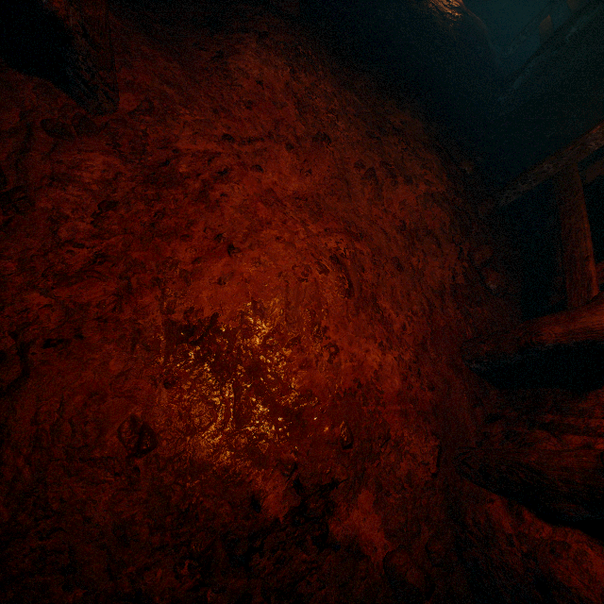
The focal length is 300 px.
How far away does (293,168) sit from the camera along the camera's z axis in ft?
10.4

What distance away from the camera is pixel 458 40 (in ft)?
22.1

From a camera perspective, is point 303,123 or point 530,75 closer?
point 303,123

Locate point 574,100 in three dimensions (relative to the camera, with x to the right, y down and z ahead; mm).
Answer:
(4064, -3008, 4508)

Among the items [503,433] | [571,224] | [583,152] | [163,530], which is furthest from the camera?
[583,152]

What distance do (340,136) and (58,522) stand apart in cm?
402

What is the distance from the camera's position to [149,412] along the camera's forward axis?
67.9 inches

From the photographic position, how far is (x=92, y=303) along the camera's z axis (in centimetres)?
192

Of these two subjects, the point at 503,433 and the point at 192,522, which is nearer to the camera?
the point at 192,522

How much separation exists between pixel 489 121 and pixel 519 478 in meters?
5.93

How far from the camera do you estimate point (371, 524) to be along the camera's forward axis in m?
2.08

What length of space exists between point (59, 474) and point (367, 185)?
3.60 m

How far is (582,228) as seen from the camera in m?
2.99

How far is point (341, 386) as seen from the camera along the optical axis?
87.6 inches

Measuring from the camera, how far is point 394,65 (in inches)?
193

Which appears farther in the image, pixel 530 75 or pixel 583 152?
pixel 530 75

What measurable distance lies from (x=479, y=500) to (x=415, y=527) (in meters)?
0.53

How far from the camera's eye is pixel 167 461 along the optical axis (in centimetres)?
167

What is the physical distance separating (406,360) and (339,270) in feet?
3.39

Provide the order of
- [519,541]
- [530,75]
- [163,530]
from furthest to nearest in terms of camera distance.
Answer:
[530,75] > [519,541] > [163,530]

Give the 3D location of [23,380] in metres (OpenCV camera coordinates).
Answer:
(-1.42, 0.40, 1.54)

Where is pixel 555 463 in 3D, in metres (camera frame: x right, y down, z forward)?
(1.57, 1.00, 1.88)

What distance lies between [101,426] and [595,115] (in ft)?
21.8
